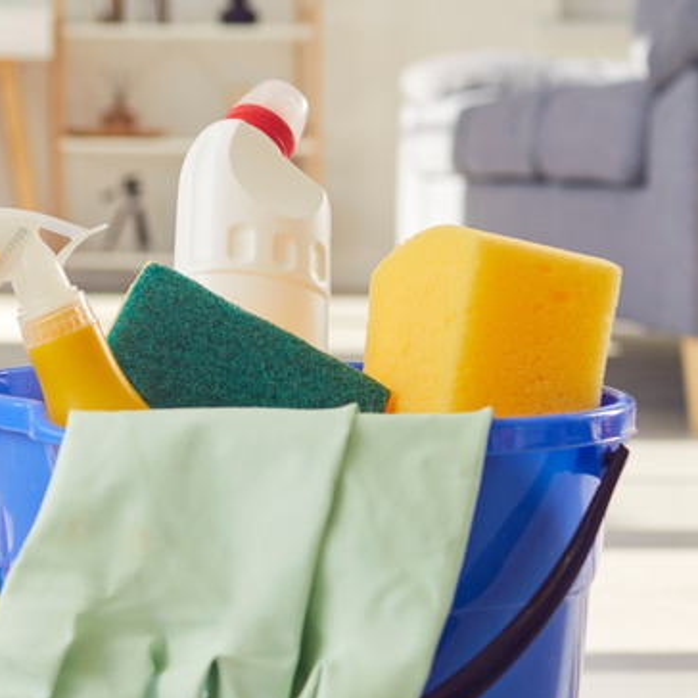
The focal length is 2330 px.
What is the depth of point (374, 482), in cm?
89.8
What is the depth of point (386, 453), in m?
0.899
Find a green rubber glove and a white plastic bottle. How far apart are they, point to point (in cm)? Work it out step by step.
Green rubber glove: pixel (158, 606), depth ≈ 91.1 cm
White plastic bottle: pixel (257, 215), depth ≈ 107.0 cm
Offset across the image ≈ 17.5 cm
Depth offset = 107.0 - 91.1 = 15.9 cm
Straight-line distance = sqrt(offset across the image^2 + depth offset^2) = sqrt(17.5^2 + 15.9^2) = 23.6 cm
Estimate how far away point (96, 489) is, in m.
0.911
